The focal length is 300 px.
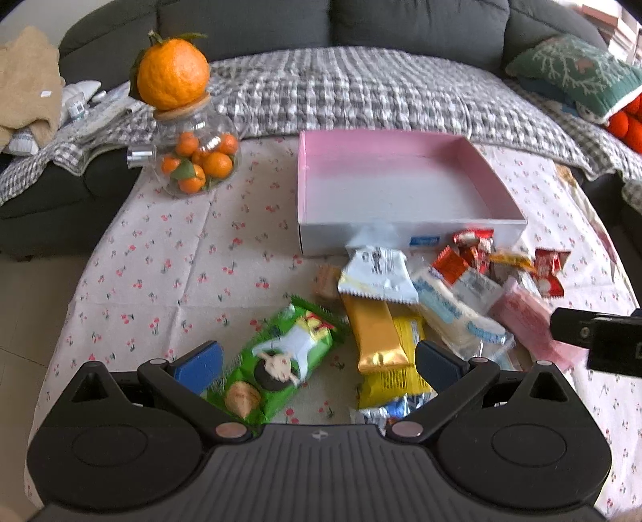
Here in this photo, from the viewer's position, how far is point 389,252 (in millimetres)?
266

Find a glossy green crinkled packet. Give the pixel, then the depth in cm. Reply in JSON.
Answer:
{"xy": [280, 361], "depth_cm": 20.0}

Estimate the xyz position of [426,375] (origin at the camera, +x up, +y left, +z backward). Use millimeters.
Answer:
(-44, -47, -118)

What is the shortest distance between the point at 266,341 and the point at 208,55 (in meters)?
0.944

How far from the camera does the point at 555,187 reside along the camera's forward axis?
0.384 m

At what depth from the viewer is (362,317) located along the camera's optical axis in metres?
0.223

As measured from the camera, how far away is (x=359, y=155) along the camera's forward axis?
1.364ft

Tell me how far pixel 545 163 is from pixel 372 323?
496 mm

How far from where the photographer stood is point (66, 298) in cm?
59.6

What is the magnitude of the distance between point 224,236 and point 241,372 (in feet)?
0.615

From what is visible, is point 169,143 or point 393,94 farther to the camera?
point 393,94

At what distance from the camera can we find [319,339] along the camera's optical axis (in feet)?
0.699

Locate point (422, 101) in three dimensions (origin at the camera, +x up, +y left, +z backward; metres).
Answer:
(0.290, -0.176, -0.424)

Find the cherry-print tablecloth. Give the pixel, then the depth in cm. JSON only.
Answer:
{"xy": [168, 257], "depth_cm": 32.2}

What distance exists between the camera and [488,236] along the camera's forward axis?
275 millimetres

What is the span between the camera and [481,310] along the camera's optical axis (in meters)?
0.233

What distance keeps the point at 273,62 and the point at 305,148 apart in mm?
421

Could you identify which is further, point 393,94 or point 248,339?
point 393,94

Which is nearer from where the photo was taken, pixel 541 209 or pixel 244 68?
pixel 541 209
